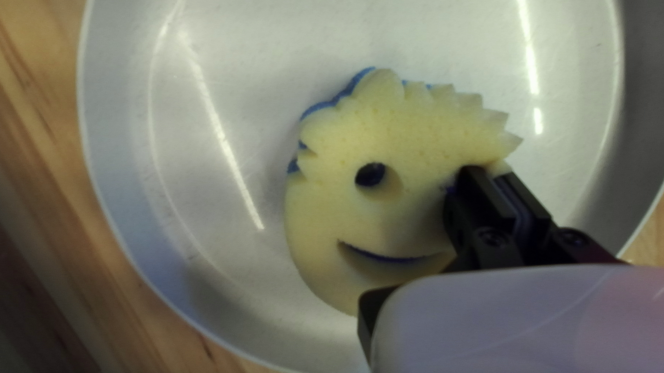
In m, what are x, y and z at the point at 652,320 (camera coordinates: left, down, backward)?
(-0.057, 0.024, -0.067)

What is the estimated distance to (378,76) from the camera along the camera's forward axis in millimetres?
136

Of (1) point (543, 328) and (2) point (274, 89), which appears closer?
(1) point (543, 328)

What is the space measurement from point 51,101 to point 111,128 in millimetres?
37

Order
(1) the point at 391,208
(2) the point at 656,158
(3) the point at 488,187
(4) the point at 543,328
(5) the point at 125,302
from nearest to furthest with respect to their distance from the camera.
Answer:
(4) the point at 543,328 < (3) the point at 488,187 < (1) the point at 391,208 < (2) the point at 656,158 < (5) the point at 125,302

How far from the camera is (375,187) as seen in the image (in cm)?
16.1

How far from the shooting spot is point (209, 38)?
15.9cm

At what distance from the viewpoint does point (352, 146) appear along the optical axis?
144 mm

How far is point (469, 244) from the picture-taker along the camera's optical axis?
0.375 feet

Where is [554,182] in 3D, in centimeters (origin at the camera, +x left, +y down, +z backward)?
(-11.4, -0.2, -19.2)

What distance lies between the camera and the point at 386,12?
161 millimetres

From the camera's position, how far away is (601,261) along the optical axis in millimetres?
101

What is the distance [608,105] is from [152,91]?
21.0 centimetres

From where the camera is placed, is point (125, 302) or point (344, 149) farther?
point (125, 302)

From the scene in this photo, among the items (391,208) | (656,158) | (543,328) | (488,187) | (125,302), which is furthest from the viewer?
(125,302)

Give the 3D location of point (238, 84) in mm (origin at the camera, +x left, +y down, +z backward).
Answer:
(41, -45, -166)

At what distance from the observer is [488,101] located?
17.6cm

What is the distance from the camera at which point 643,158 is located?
0.591 feet

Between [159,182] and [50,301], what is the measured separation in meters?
0.095

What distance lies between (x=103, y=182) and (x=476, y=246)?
143 millimetres

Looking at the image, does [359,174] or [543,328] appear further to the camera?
[359,174]

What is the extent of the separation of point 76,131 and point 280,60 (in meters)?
0.098

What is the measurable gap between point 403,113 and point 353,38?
4.8 cm
